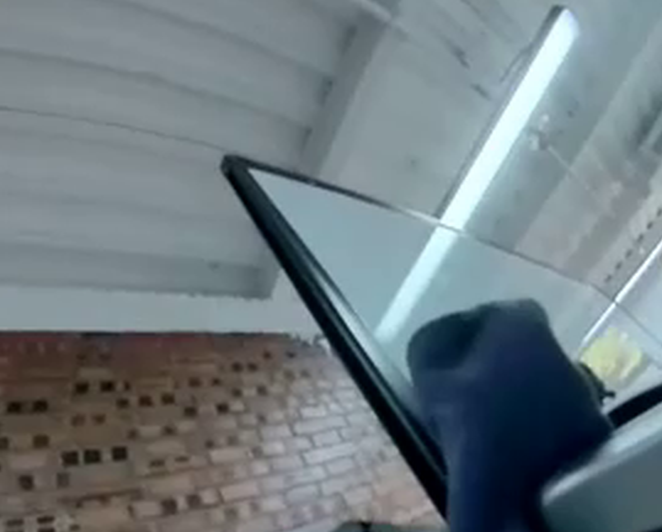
### How far from the camera would you say pixel [486, 67] is? Reply in plain English.
From the lens, pixel [486, 67] is about 1.77 meters away.

### between pixel [365, 277] and pixel [648, 104] which is further from camera
Reply in plain English.
In terms of distance to the camera, between pixel [365, 277] and pixel [648, 104] the larger belongs to pixel [648, 104].

### What's the depth to pixel [232, 350]? Reply in plain English.
Judging by eye, pixel [232, 350] is 1.38 meters from the camera.

### How far away from the viewer does pixel [291, 333] sit? Reply in plain English.
In camera coordinates, pixel [291, 333] has a depth of 1.63 meters.

### What's the camera-distance offset of pixel [141, 158] beyond pixel [335, 518]? Reply in plain English.
Relative to pixel [335, 518], pixel [141, 158] is further back by 0.44 meters.

